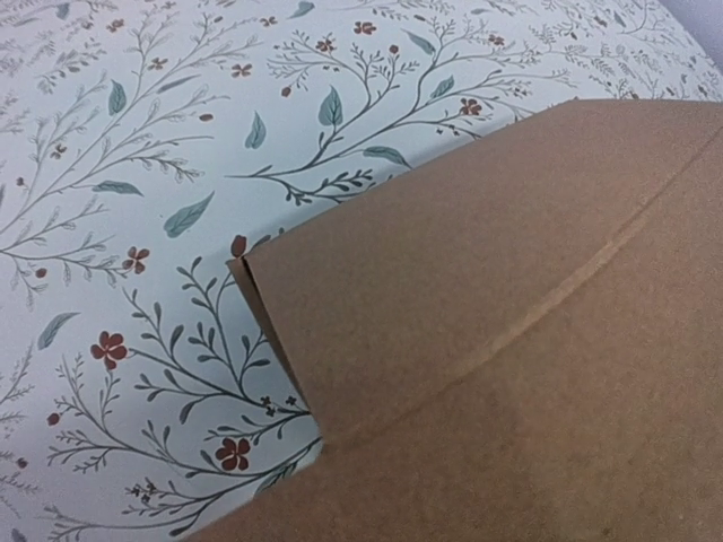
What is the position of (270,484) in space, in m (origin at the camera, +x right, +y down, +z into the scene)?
(-0.038, 0.096, 0.146)

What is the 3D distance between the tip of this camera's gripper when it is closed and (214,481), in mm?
92

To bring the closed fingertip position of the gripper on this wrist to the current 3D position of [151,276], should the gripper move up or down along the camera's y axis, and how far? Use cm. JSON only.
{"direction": "up", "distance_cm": 4.7}

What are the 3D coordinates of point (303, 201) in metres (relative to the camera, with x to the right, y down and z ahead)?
(-0.027, -0.032, 0.190)

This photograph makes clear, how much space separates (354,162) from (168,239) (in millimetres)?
104

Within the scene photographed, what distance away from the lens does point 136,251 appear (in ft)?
0.56

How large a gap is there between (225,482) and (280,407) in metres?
0.04

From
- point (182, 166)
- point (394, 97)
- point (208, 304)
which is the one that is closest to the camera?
point (208, 304)

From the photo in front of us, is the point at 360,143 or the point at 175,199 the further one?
the point at 360,143

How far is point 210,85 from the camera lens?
20.8 centimetres

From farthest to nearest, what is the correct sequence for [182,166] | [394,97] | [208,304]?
[394,97], [182,166], [208,304]

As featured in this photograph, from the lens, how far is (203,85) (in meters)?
0.21

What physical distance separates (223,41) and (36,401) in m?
0.25

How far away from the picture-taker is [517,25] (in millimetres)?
266

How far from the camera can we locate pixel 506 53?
0.25 metres

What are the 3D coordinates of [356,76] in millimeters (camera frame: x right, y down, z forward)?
(-1, -118, 221)

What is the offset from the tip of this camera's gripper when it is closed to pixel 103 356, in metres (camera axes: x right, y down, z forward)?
(-0.122, -0.009, 0.061)

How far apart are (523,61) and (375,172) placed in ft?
0.55

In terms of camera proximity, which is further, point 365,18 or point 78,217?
point 365,18

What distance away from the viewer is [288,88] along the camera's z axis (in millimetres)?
212

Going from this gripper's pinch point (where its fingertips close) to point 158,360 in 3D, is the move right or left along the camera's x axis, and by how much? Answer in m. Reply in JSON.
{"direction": "left", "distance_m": 0.092}

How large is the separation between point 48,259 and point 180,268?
0.08 metres

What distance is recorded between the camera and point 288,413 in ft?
0.52

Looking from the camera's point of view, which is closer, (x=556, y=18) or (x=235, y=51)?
(x=235, y=51)

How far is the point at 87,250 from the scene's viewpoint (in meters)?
0.17

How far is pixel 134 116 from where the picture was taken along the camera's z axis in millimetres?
196

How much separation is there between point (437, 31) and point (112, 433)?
12.74 inches
